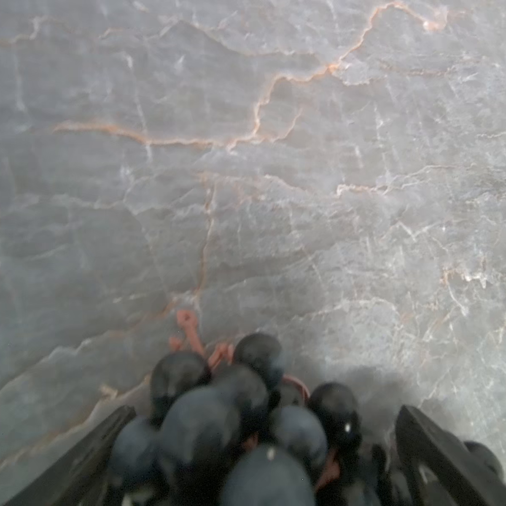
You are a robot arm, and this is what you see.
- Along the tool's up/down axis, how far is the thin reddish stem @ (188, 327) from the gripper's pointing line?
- up by 0.014 m
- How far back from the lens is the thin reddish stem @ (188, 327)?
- roughly 0.111 m
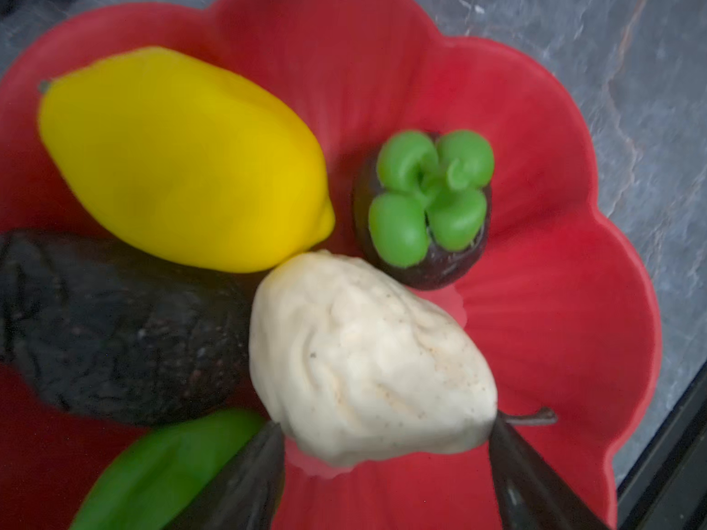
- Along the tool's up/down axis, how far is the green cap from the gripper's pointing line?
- up by 0.061 m
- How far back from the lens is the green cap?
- roughly 0.102 m
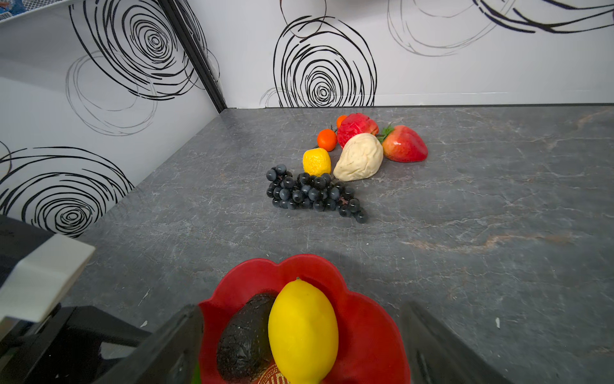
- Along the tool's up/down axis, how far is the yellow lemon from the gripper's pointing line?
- down by 0.103 m
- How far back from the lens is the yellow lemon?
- roughly 0.192 m
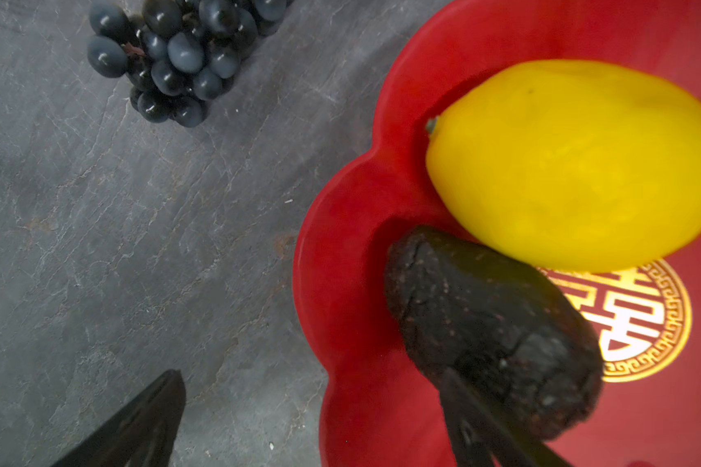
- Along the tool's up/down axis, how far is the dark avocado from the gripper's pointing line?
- up by 0.018 m
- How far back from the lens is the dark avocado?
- roughly 0.088 m
